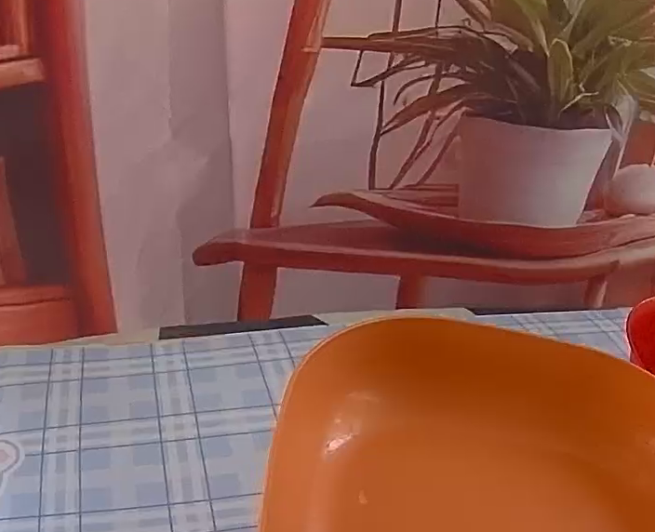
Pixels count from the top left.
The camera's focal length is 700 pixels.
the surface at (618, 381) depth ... 20.5 cm.
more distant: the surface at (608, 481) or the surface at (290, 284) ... The surface at (290, 284).
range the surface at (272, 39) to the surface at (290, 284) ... 19.0 cm.
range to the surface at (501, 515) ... 18.5 cm.
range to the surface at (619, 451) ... 20.0 cm.
